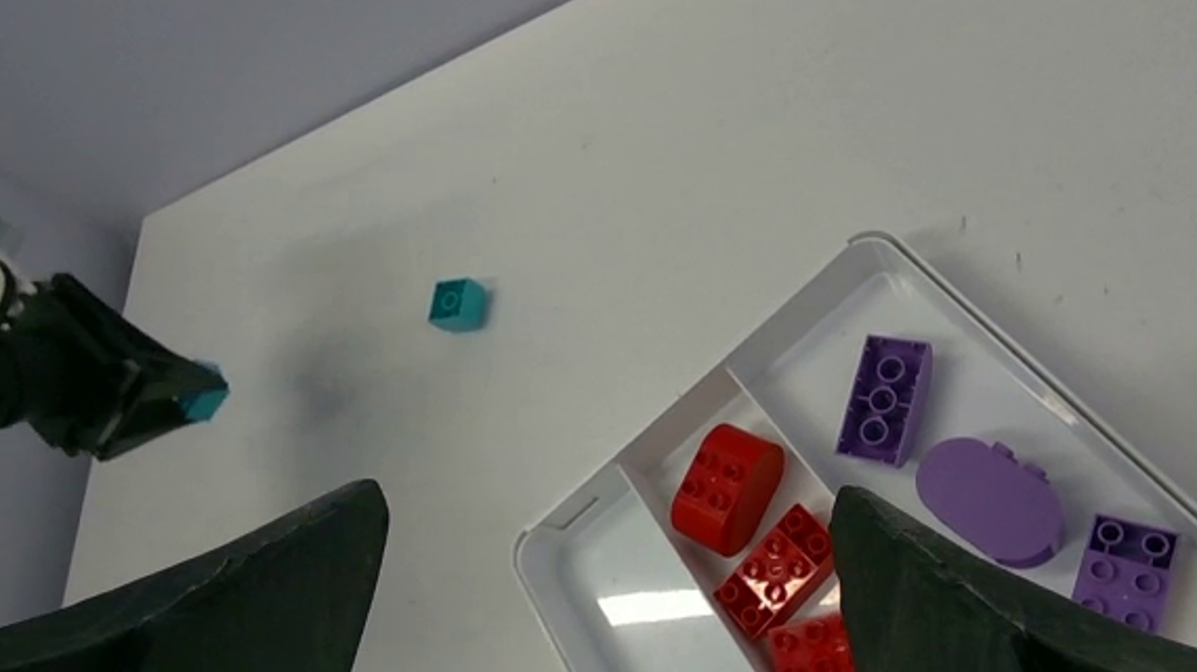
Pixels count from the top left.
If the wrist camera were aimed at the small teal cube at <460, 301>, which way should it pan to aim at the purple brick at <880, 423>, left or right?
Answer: right
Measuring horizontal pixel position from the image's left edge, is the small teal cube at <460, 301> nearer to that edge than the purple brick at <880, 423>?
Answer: yes
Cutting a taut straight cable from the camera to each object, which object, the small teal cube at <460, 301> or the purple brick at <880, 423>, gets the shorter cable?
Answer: the purple brick
